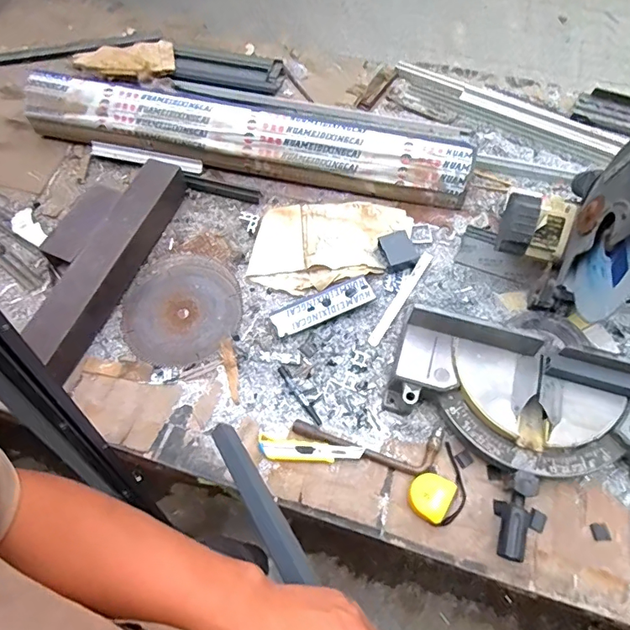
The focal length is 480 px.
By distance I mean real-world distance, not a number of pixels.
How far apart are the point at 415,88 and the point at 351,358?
779 mm

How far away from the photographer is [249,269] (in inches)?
40.90

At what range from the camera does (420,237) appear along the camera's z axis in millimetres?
1046

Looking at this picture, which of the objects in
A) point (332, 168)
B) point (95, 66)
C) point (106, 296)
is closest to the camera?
point (106, 296)

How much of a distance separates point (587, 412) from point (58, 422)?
812mm

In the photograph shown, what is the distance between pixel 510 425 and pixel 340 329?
1.168ft

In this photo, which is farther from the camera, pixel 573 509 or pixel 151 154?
pixel 151 154

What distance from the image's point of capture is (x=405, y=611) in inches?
52.11

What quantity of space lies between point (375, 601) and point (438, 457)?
0.755m

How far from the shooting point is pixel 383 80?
1.256 metres

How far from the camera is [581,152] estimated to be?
1.142 meters

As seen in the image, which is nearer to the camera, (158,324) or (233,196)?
(158,324)

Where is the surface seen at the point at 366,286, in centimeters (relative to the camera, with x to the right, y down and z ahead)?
(10.5, -5.9, 96.9)

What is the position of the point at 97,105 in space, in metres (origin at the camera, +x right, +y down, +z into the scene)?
(-0.501, -0.482, 1.098)

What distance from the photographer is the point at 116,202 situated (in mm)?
1019

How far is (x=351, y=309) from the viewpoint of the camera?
0.970 metres

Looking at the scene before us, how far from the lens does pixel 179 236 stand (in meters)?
1.083

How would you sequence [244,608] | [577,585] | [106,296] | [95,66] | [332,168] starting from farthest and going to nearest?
[95,66], [332,168], [106,296], [577,585], [244,608]

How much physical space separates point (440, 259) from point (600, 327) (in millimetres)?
325

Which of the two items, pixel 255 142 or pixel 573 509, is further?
pixel 255 142

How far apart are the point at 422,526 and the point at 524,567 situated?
0.161 meters

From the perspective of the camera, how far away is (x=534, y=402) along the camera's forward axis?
32.31 inches

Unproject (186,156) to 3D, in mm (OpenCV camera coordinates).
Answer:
(-300, -371, 1120)
